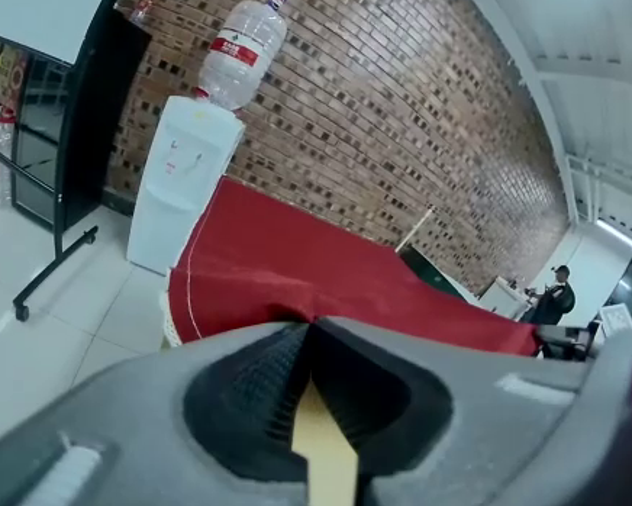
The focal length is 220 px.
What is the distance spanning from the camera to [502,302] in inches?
100.07

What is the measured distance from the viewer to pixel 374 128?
1152mm

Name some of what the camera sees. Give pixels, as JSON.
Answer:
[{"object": "water dispenser", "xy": [180, 189]}, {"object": "red tablecloth", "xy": [325, 270]}]

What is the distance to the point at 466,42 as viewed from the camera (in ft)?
2.92

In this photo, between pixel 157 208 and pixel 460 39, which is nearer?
pixel 157 208

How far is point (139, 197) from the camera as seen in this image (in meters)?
0.74

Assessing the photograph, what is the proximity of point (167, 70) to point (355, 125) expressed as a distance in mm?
1078

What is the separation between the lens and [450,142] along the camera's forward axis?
4.300ft

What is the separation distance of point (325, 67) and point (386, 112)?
1.477 ft

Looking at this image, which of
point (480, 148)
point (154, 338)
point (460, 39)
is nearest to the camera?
point (154, 338)

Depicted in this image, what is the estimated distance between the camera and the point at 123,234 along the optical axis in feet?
3.37

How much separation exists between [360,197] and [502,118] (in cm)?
144.3

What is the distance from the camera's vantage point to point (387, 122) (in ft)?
3.76

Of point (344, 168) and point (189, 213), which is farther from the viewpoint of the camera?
point (344, 168)

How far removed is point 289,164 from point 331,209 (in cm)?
41.2

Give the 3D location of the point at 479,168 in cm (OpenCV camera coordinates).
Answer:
(137.6, -65.2, 150.2)

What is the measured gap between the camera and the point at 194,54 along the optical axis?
0.72 m

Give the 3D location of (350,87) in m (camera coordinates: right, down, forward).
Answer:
(0.194, -0.897, 0.985)
